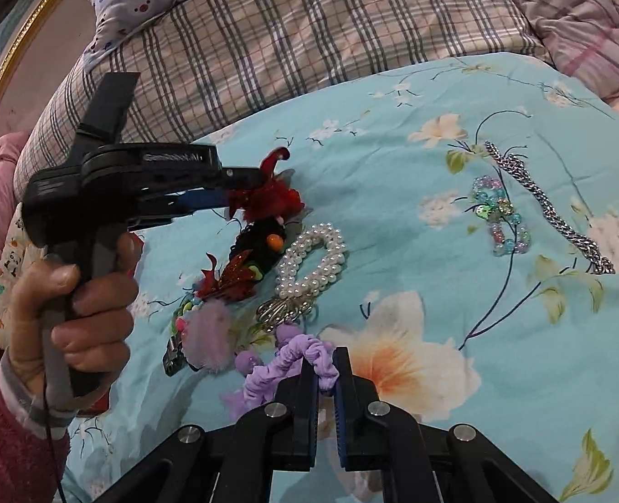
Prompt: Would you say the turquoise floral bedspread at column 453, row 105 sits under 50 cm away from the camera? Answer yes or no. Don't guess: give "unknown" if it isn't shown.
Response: yes

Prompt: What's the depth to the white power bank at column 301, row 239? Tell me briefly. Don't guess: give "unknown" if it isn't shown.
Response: unknown

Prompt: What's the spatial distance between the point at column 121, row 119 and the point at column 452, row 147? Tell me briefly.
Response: 26.3 cm

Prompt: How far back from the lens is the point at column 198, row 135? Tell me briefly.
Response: 49.2 cm from the camera.

